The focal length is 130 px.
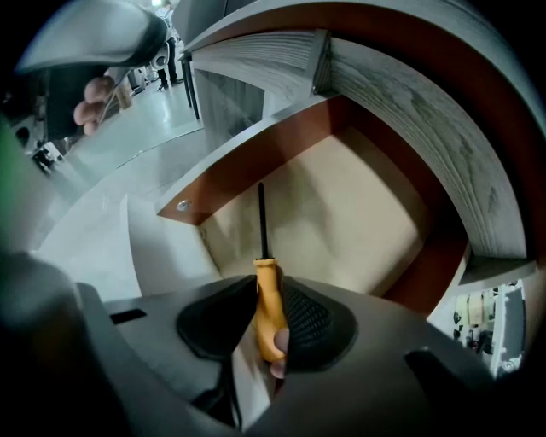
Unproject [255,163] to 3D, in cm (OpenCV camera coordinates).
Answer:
(-1.5, -4.8, 11.4)

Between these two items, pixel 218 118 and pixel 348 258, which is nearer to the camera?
pixel 348 258

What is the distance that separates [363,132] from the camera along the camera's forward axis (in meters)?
0.13

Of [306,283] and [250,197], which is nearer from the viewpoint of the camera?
[306,283]

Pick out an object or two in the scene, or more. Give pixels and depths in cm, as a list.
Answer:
- screwdriver (268, 306): 9.5 cm
- drawer (255, 162): 11.3 cm

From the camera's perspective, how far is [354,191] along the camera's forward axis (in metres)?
0.12

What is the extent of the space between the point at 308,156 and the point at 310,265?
0.380ft

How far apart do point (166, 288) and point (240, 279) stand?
5.89 inches

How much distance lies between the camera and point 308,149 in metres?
0.14

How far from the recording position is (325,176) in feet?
0.42

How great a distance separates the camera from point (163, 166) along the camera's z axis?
2.164 feet

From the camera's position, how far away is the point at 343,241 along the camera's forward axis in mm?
110

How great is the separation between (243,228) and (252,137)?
8.5 centimetres

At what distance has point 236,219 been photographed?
13.4 cm

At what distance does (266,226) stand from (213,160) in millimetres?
76

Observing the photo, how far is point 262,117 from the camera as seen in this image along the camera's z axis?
668 mm

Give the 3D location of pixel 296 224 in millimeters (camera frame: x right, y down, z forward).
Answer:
(24, 9, 122)

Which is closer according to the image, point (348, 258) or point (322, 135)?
point (348, 258)
